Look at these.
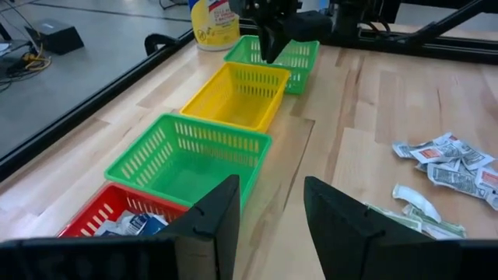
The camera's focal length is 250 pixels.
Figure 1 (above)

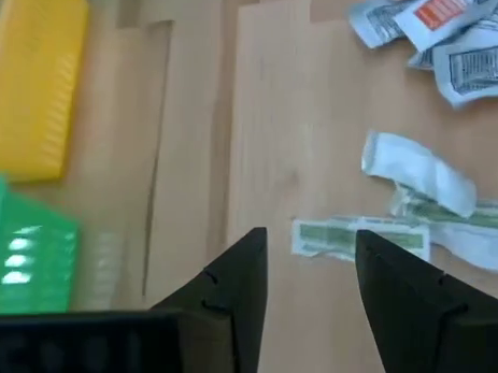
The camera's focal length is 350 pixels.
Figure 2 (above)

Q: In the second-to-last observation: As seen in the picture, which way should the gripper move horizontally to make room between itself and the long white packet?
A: Left.
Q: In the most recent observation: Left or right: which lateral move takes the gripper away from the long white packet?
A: Left.
